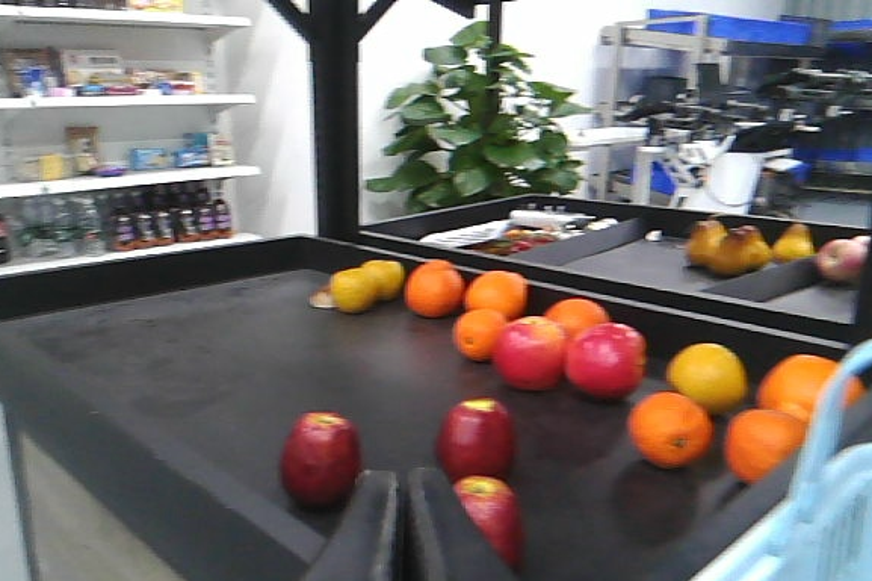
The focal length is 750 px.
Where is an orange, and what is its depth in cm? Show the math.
Position in the image: (670, 430)
Endpoints: (648, 395), (692, 460)
Size in pixels = √((692 − 648)² + (460 − 395)²) = 78 px
Physical size ≈ 7.3 cm
Depth = focal length × physical size ÷ size in pixels = 750 × 7.3 ÷ 78 = 70.2 cm
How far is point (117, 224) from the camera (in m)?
2.919
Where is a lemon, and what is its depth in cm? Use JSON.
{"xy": [705, 371], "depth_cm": 82.0}
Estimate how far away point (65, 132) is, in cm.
295.9
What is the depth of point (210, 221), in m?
3.152
